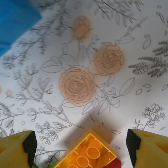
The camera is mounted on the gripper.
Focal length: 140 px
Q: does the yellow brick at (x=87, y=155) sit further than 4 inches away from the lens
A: Yes.
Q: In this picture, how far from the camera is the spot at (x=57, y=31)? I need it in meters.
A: 0.134
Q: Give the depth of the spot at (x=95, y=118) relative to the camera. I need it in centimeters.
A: 14.2
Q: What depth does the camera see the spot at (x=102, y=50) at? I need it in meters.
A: 0.127
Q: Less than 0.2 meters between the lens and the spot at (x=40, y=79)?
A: Yes.
